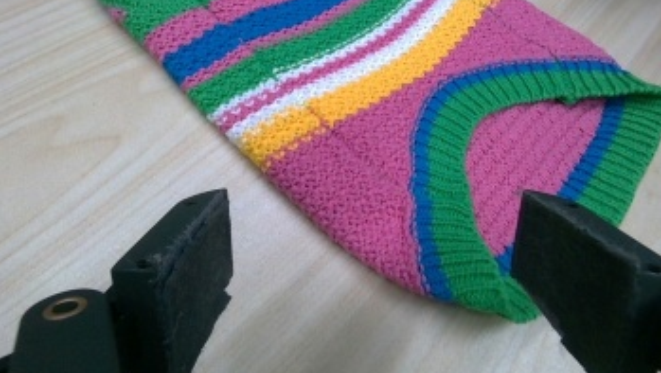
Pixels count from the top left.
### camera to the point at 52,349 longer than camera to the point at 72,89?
Nope.

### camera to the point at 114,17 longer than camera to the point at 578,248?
Yep.

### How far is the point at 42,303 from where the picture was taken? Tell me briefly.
The point at 42,303 sits about 6.4 cm away.

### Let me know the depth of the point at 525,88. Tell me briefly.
That's 17.9 cm.

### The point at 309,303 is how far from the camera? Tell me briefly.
Roughly 13.2 cm from the viewpoint.

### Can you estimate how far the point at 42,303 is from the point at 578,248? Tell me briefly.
Approximately 9.2 cm.

